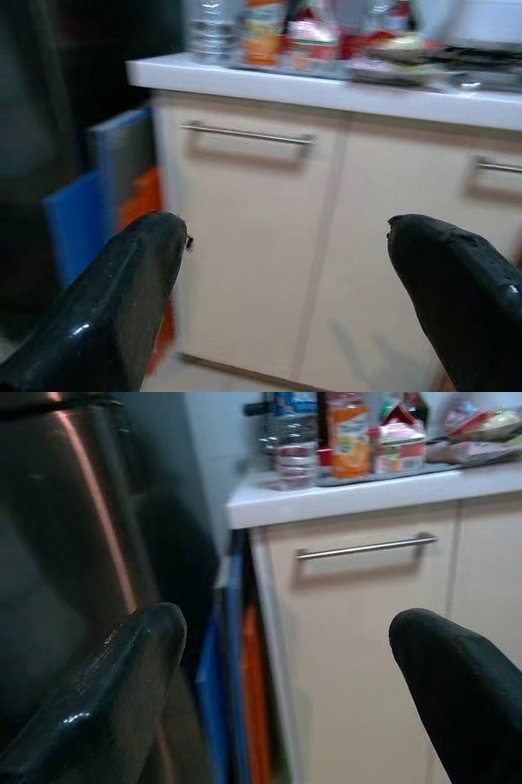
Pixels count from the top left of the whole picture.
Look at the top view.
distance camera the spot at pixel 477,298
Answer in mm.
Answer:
65 millimeters
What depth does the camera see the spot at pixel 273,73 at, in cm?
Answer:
51.4 centimeters
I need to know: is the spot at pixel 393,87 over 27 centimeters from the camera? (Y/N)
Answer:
Y
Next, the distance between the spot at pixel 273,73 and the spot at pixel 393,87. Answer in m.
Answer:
0.179 meters
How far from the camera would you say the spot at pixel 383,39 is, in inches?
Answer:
18.0 inches
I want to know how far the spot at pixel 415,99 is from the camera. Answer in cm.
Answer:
45.3 centimeters
